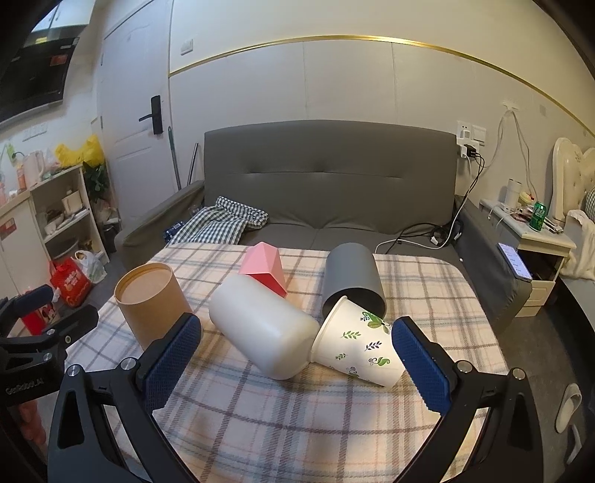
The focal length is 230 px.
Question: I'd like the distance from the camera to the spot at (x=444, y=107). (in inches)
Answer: 27.6 inches

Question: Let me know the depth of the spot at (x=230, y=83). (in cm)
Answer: 87.7 centimeters

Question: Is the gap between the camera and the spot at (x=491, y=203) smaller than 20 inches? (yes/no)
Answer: no

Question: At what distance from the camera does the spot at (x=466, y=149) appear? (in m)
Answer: 0.700 meters

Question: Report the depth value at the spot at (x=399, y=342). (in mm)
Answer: 96 millimeters

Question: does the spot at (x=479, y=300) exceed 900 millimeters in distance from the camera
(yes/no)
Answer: no

